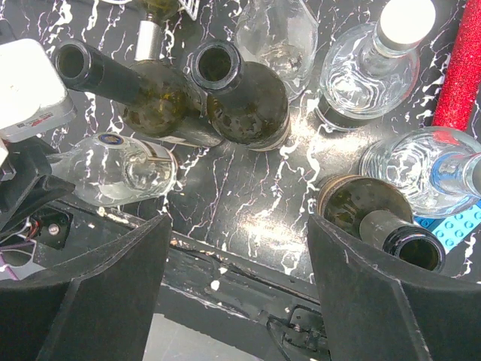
If a gradient fades the image to black at its top edge, which of the dark bottle at (159, 105) or the wine bottle at (114, 169) would be dimmed more?
=> The dark bottle.
If I draw an arrow from the wine bottle at (114, 169) to the gripper, does it point left or right?
=> Right.
